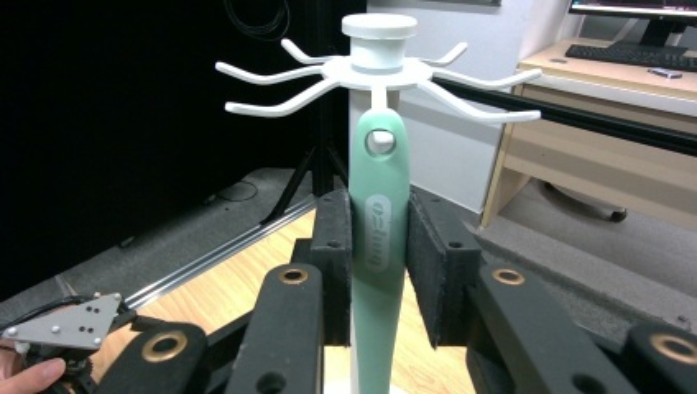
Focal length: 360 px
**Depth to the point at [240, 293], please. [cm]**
About 56.6 cm

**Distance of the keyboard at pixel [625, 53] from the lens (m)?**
About 1.224 m

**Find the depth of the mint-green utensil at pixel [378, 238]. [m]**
About 0.108 m

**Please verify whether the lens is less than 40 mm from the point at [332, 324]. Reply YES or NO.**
NO

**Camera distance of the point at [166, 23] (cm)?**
About 125.3 cm

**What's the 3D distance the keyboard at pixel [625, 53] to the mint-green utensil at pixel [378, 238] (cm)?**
About 155.5 cm

